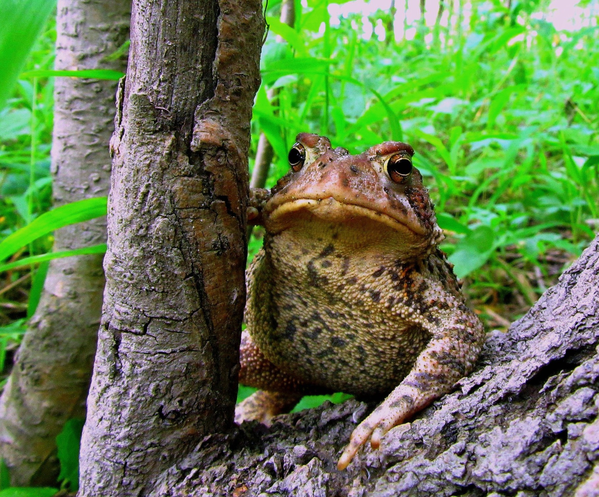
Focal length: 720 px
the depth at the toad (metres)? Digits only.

0.157

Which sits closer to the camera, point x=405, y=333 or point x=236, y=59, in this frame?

point x=236, y=59

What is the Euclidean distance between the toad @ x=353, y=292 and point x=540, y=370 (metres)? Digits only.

0.045

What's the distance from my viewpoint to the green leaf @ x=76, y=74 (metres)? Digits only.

0.156

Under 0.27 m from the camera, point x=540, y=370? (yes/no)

Yes.

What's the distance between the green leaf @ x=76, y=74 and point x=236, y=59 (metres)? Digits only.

0.043

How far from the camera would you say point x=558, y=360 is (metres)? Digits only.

0.126

